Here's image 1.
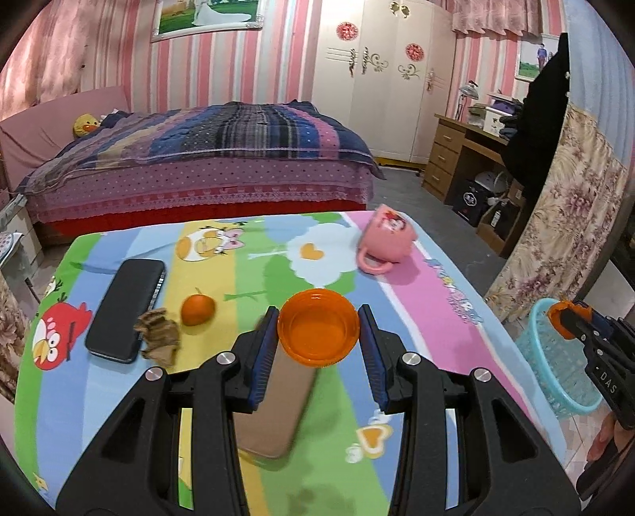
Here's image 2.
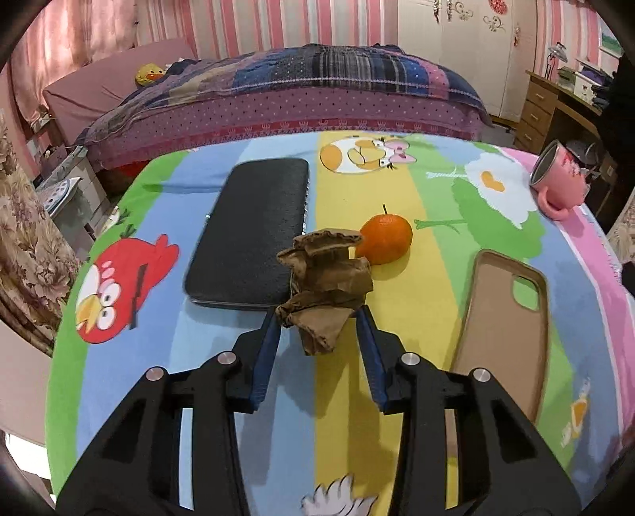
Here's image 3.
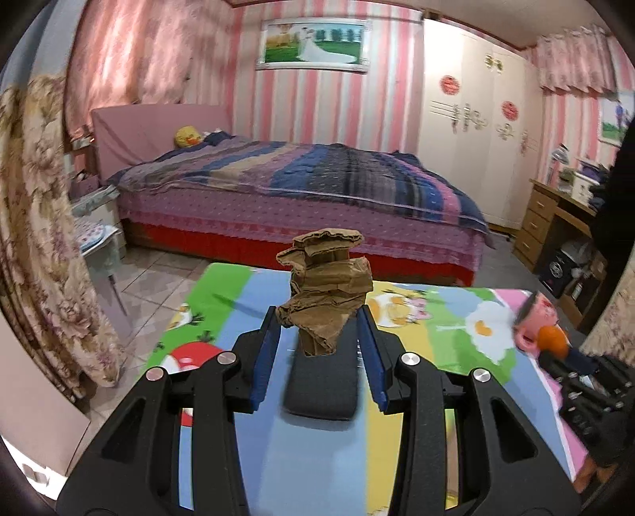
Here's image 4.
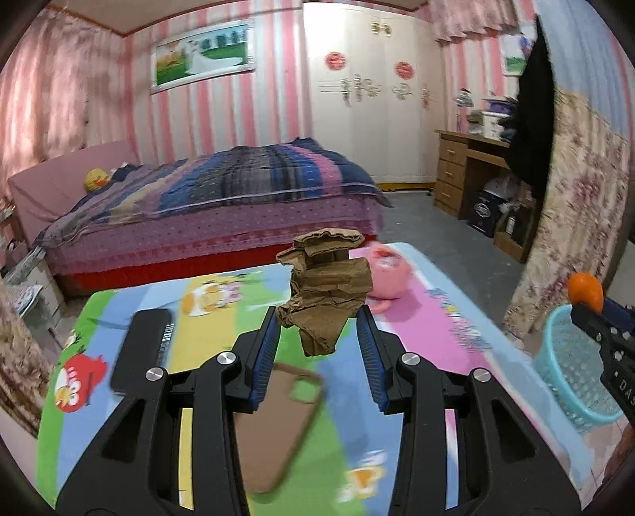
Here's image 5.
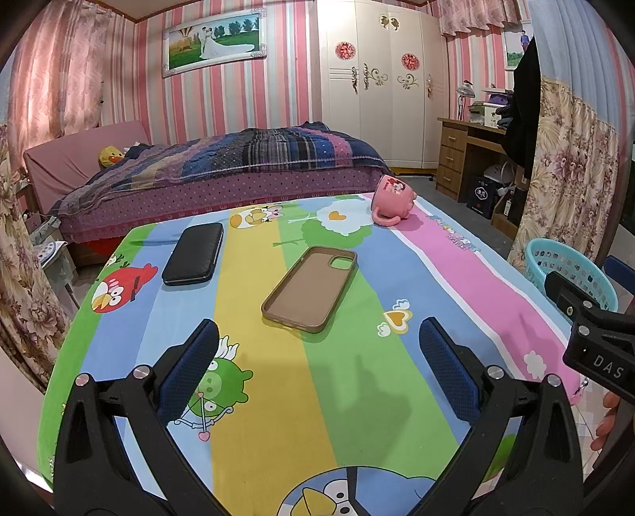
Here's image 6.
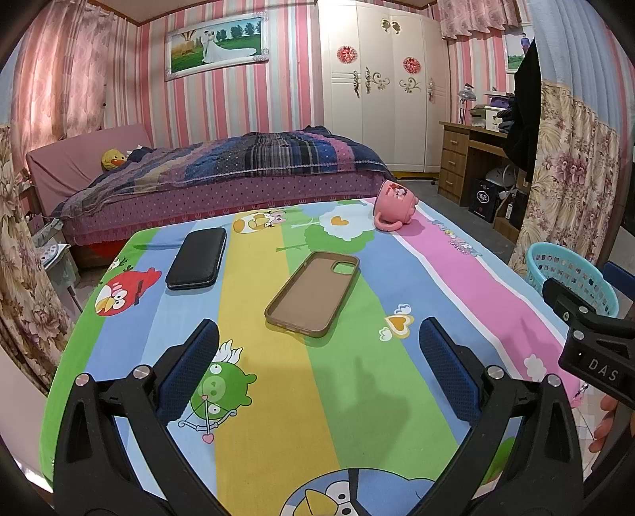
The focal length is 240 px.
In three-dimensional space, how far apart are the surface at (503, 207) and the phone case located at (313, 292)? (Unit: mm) about 1874 mm
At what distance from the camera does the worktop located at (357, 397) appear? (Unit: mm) about 184 mm
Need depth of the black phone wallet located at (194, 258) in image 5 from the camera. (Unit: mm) about 334 mm
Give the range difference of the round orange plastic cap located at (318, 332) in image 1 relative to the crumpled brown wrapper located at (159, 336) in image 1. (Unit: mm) about -88 mm
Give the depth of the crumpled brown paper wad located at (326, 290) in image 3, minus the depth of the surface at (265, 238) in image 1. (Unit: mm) -246 mm
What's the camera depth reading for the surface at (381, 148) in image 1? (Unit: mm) about 2410 mm
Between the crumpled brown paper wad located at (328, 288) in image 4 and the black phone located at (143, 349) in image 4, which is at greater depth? the black phone
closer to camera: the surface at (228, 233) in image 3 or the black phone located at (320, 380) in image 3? the black phone located at (320, 380) in image 3
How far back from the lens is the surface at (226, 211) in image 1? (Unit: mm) about 1036 mm
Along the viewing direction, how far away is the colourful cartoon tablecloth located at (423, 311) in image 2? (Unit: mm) about 143 mm
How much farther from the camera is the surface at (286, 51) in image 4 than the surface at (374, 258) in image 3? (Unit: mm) 1055 mm
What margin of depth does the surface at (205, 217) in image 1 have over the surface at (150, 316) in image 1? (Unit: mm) about 832 mm
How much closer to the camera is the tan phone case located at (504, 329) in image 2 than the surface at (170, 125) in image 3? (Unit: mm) 1534 mm
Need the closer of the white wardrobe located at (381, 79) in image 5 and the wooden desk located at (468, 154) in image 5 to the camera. the wooden desk
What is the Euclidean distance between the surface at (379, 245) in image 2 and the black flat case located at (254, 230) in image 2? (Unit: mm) about 88 mm
